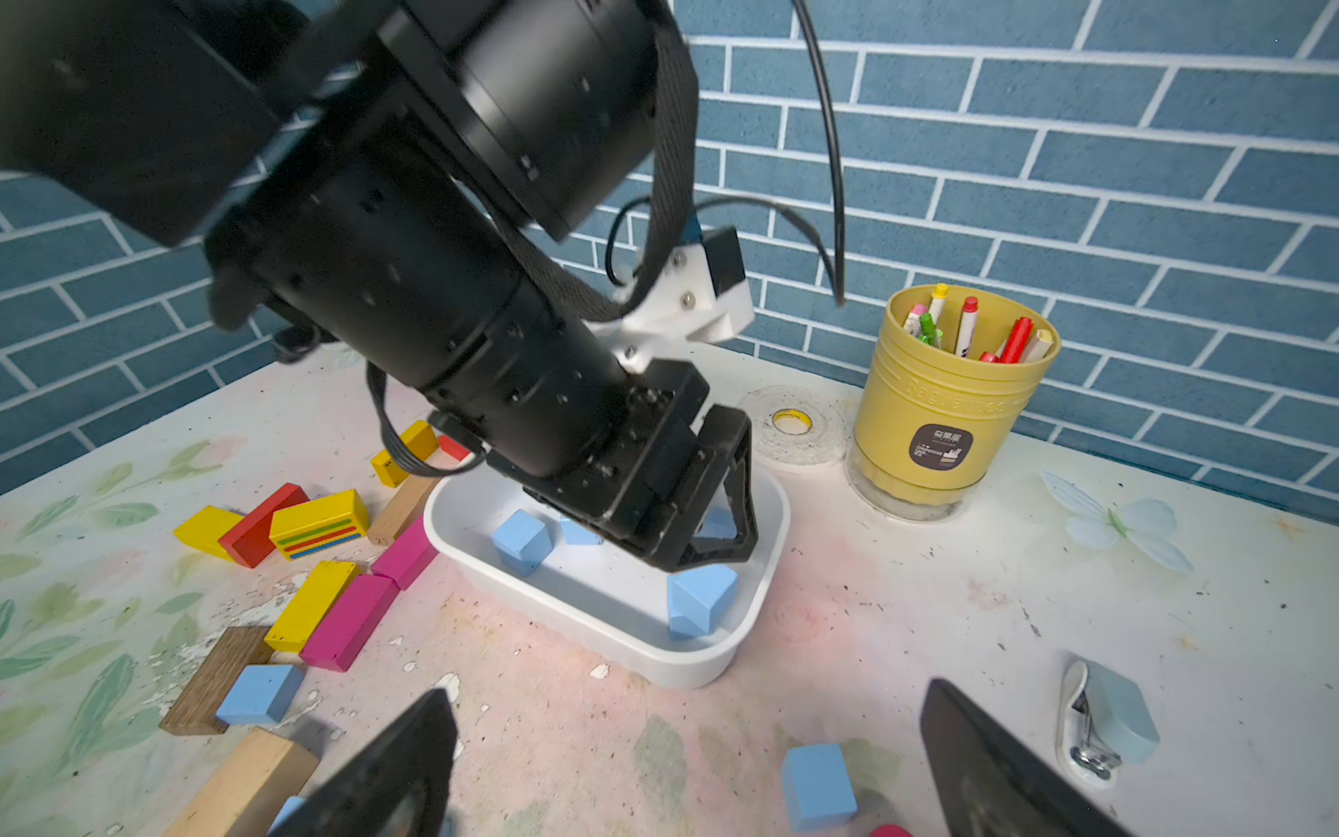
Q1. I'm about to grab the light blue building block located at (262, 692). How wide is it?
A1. Around 0.036 m.

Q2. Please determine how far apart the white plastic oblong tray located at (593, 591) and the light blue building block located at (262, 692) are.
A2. Around 0.211 m.

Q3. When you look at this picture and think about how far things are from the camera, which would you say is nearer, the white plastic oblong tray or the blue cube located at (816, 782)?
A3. The blue cube.

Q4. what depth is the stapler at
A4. Around 0.261 m.

